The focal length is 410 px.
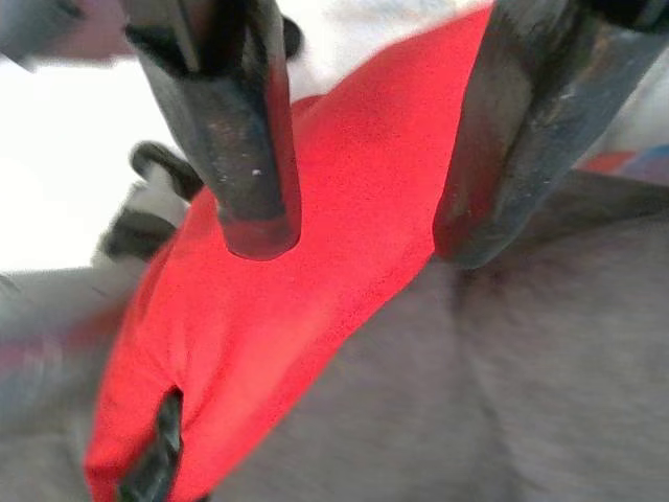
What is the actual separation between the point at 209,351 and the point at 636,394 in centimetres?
30.3

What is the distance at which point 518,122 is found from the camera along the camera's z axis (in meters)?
0.059

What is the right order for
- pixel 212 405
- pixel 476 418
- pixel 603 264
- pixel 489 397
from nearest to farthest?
1. pixel 212 405
2. pixel 603 264
3. pixel 489 397
4. pixel 476 418

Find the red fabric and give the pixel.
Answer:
(304,283)

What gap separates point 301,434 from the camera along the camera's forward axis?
0.437 meters

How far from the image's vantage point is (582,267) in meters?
0.301

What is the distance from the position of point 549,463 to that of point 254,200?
0.423 metres

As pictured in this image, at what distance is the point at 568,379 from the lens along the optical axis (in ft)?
1.022

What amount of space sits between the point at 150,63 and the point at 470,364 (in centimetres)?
39.5

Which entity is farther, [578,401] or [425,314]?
[425,314]

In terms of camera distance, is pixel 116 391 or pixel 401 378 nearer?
pixel 116 391

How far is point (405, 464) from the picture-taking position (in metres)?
0.454

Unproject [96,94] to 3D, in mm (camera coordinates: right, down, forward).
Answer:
(-385, -258, 654)

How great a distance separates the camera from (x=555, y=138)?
2.29 inches

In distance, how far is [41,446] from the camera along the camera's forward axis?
48.3 cm

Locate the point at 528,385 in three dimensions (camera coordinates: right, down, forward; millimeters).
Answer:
(157, 106, 335)

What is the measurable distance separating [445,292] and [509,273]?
9.1cm

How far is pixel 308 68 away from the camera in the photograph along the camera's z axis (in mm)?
665
